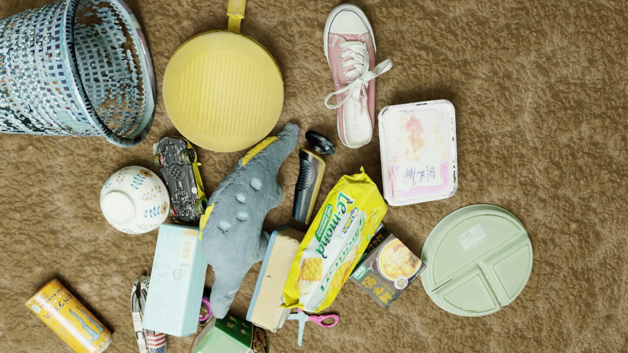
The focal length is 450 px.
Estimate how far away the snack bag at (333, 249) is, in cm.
74.4
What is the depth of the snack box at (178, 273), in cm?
74.2
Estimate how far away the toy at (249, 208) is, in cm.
72.9
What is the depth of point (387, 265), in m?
0.804
